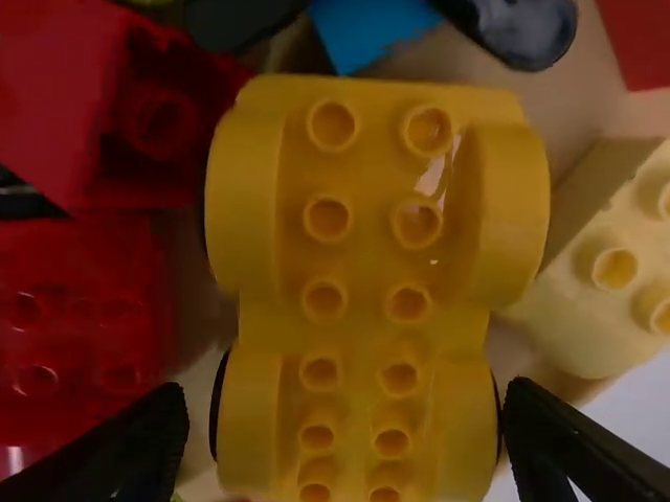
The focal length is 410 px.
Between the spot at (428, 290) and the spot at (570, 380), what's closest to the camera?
the spot at (428, 290)
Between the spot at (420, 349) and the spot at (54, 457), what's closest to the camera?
the spot at (54, 457)
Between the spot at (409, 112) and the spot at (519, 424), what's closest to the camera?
the spot at (409, 112)
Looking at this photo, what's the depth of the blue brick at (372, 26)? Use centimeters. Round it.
7 centimetres
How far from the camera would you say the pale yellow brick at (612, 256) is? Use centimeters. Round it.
8 centimetres
